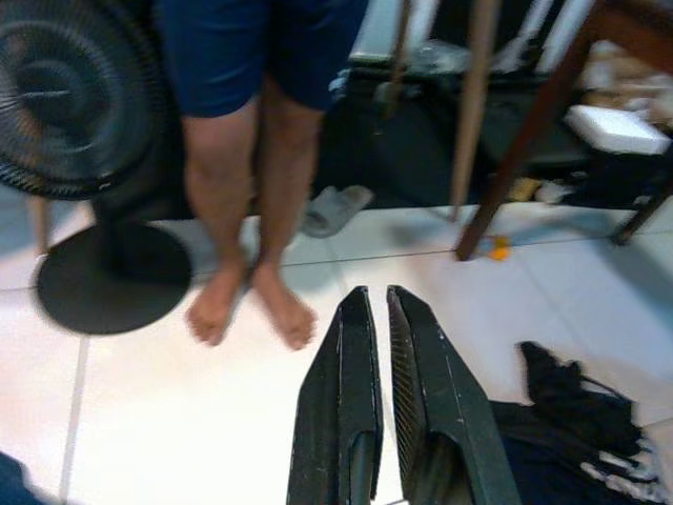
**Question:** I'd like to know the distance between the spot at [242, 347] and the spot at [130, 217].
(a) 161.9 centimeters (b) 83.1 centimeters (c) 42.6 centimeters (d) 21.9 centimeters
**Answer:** c

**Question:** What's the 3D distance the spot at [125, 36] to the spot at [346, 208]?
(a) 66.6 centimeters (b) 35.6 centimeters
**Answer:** a

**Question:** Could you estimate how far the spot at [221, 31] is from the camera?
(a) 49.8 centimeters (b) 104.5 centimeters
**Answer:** a

